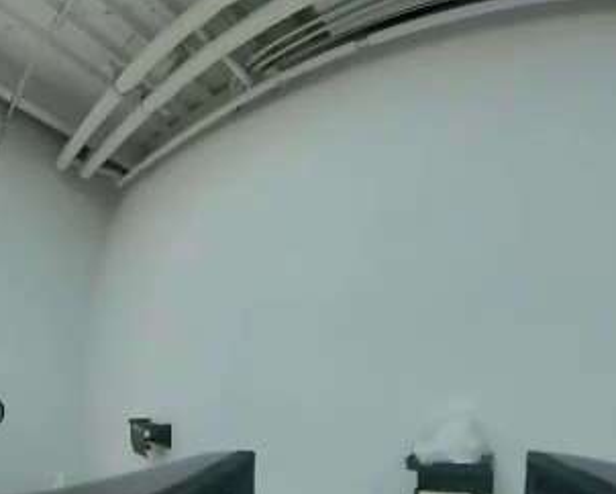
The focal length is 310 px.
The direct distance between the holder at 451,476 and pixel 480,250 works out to 48.3 cm.
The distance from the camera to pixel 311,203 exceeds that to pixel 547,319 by 48.9 cm.
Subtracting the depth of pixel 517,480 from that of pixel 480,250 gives 22.0 cm.
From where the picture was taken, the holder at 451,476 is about 43.0 cm away.
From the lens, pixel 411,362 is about 61.2 cm away.
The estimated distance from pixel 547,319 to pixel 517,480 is 33.6 cm.
